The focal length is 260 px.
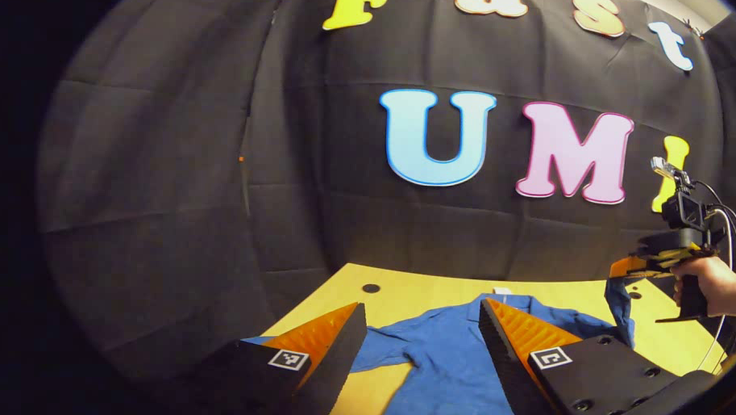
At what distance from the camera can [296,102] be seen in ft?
2.65

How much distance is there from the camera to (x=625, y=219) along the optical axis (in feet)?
1.57

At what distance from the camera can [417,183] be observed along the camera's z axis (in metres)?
0.73

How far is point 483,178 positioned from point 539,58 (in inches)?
17.63

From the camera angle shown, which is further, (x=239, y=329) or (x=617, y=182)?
(x=239, y=329)

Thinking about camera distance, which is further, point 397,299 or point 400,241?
point 400,241

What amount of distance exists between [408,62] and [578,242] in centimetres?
80.6

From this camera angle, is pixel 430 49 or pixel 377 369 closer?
pixel 377 369

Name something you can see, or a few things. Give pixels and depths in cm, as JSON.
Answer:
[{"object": "wooden table", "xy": [405, 295], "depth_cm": 66.8}, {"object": "blue button-front jacket", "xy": [454, 375], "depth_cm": 33.2}]

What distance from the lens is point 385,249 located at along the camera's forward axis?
0.84 metres

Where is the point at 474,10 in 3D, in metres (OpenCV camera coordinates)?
(0.283, -0.688, 0.520)

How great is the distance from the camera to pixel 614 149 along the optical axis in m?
0.46

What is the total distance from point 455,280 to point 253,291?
740 millimetres

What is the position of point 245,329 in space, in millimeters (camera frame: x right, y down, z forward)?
(-498, 524, 811)

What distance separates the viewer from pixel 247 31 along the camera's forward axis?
2.178 feet

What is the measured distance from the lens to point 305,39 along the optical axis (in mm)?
728

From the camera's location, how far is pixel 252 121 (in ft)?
2.68

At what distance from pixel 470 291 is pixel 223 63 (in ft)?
3.72
